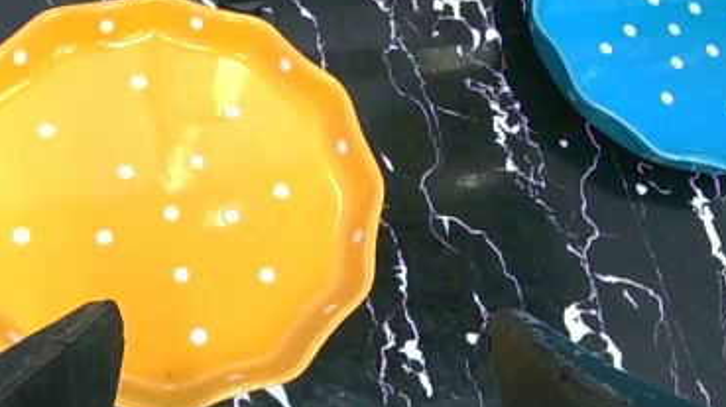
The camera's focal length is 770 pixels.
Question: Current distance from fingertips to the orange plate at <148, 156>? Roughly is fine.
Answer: About 22 centimetres from the orange plate at <148, 156>.

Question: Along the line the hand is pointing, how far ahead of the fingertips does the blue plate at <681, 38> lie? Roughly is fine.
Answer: It's 30 centimetres.

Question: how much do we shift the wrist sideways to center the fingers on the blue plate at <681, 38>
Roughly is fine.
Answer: That's 21 centimetres to the right.

